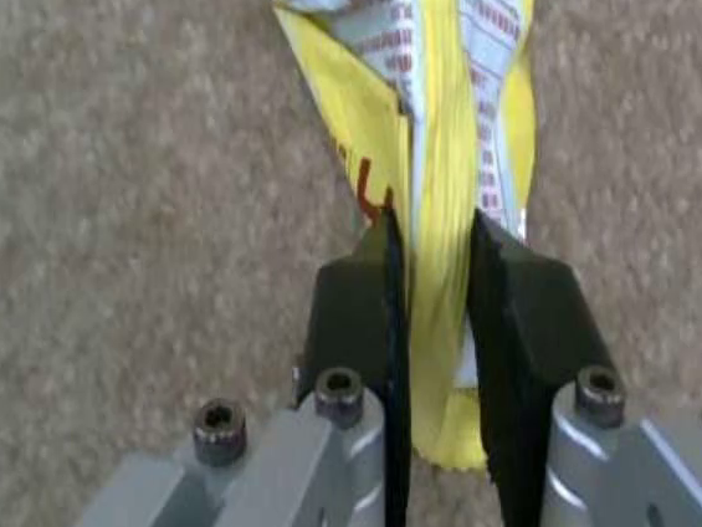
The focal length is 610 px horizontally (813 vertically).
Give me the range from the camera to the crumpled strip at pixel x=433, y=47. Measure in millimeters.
around 117 mm
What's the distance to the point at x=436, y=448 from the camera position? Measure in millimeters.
around 127 mm
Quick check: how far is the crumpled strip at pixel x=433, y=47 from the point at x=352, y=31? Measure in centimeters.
around 2.0 cm
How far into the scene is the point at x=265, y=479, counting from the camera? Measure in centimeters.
around 6.6 cm
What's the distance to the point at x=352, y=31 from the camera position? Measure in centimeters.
around 12.8 cm
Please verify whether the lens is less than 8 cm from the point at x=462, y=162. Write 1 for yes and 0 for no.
0
